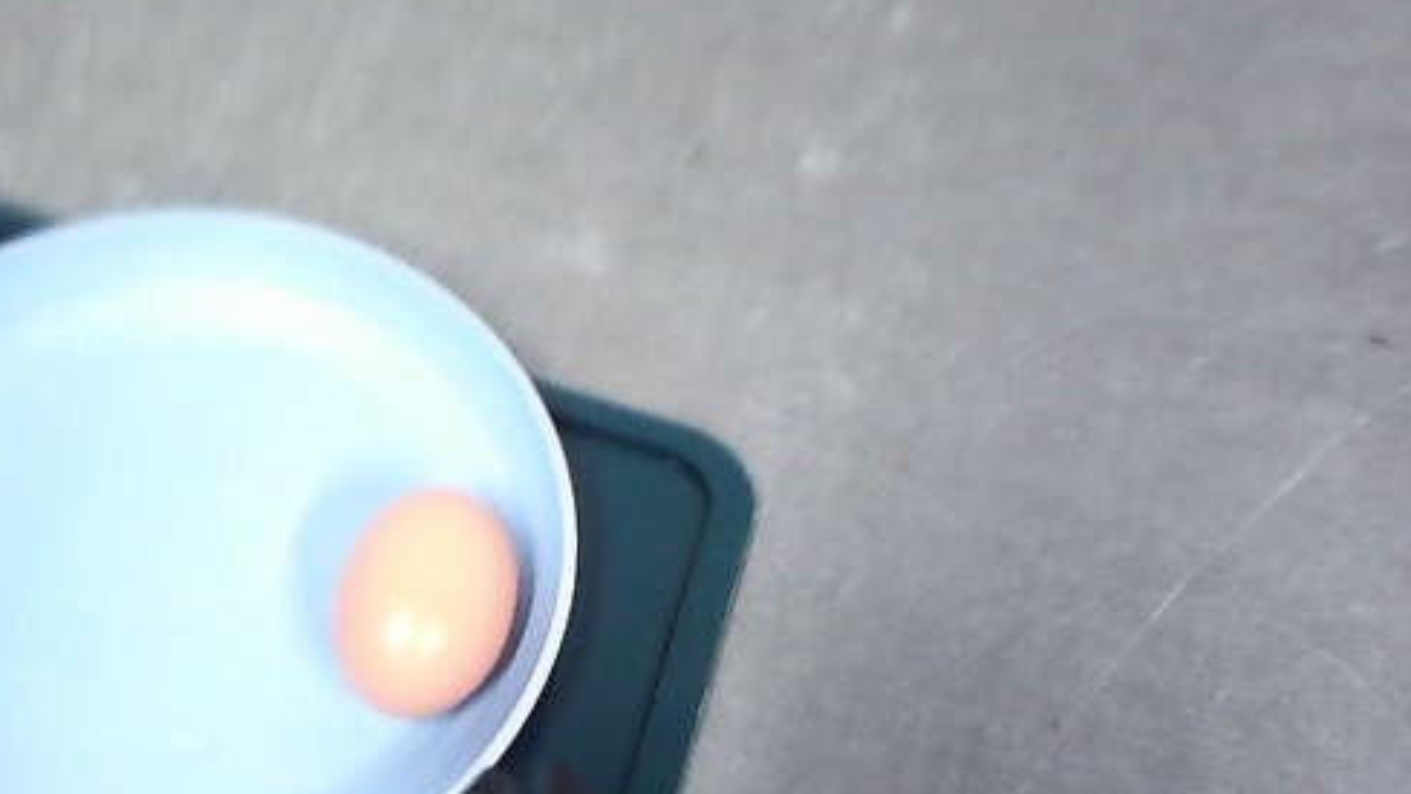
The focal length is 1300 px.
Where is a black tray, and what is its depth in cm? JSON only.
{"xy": [662, 495], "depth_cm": 37.0}
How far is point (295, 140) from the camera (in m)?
0.433
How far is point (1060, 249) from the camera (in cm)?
43.5
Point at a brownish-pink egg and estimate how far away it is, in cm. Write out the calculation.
Position in the image: (425, 604)
Endpoints: (427, 489), (427, 714)
Apparent size = 714 - 489 = 225 px
True size ~ 5.4 cm
Depth = focal length * true size / apparent size = 1300 * 5.4 / 225 = 31.2 cm
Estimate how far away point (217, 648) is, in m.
0.332
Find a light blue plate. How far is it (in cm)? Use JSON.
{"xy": [47, 526], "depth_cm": 34.5}
